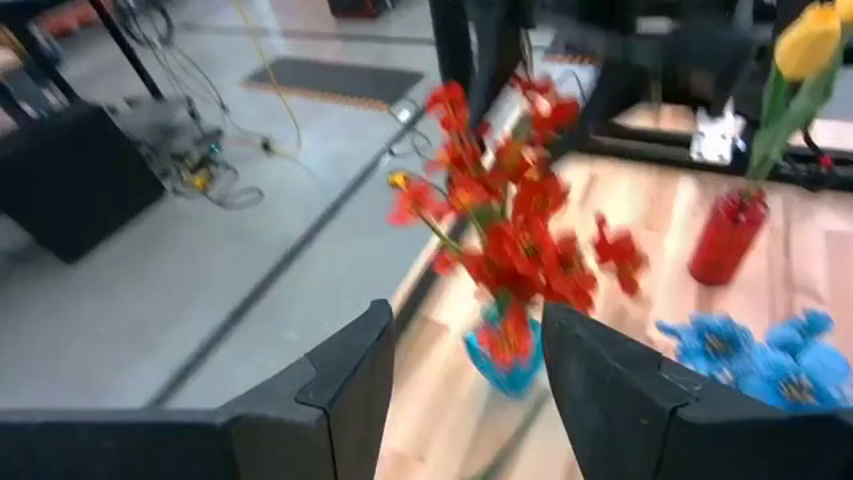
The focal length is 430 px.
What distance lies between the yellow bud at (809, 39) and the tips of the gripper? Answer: Around 35.8 centimeters
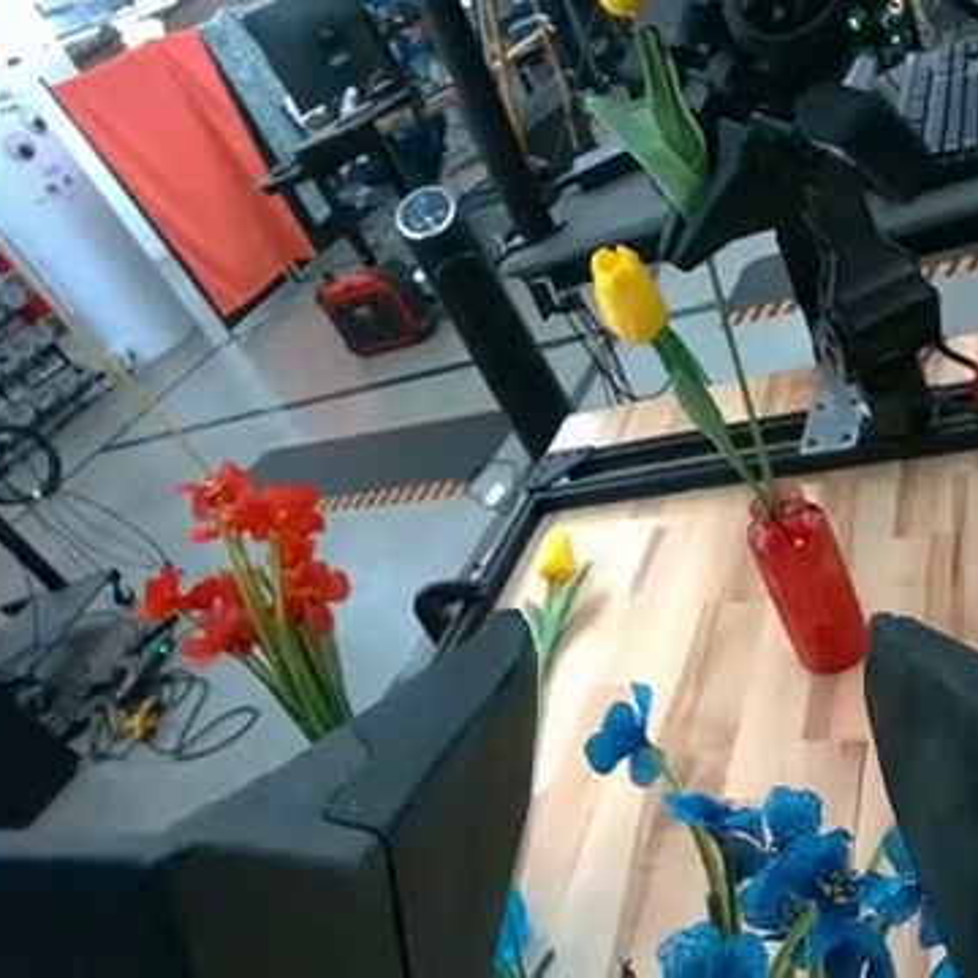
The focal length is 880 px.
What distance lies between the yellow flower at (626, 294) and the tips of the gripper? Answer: Around 32.1 centimeters
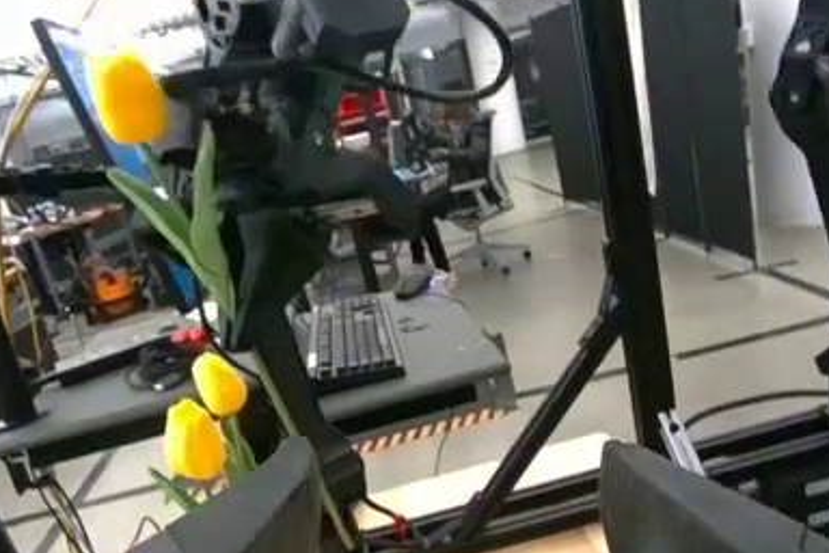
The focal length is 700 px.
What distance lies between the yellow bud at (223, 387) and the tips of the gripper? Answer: Around 39.8 centimeters
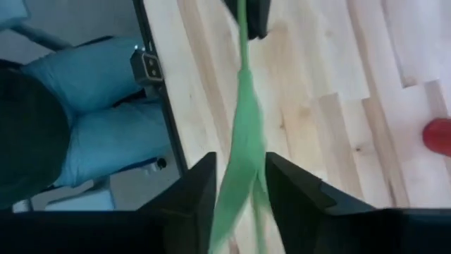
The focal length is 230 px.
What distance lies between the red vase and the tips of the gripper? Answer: Around 33.9 centimeters
